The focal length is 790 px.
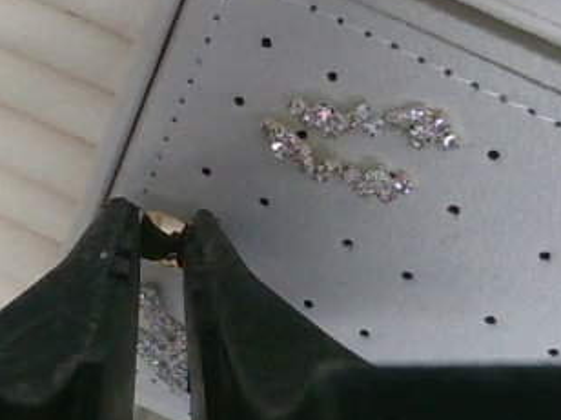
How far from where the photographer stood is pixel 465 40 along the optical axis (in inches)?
4.64

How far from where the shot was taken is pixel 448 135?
12.7cm

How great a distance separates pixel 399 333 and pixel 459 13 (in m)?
0.06

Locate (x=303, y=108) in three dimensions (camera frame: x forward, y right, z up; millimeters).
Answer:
(130, 3, 17)

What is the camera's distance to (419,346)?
0.15m

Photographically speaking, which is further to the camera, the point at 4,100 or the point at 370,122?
the point at 4,100

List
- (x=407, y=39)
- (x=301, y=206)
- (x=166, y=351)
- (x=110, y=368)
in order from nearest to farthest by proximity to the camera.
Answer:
(x=110, y=368), (x=407, y=39), (x=301, y=206), (x=166, y=351)

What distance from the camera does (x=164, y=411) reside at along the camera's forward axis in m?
0.18

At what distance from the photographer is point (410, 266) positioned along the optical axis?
14.4 centimetres

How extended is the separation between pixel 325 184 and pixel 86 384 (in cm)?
7.5

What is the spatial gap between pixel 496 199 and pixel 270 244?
4.0 cm

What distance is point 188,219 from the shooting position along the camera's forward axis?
0.490 feet

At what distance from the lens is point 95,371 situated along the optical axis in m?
0.07

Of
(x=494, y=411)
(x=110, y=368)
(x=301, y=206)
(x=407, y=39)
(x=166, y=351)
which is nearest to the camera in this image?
(x=494, y=411)

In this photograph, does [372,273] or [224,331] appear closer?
[224,331]

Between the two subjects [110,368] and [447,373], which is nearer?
[447,373]

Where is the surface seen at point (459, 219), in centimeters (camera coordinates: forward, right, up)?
(13.7, 2.9, -0.1)

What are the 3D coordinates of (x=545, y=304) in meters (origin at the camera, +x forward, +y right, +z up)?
(0.142, 0.044, -0.016)

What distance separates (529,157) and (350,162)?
28mm

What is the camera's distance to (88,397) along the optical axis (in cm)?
7.0

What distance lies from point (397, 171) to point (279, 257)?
29mm

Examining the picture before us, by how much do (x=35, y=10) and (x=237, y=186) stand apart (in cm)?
4.9

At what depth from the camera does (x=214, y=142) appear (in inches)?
5.45
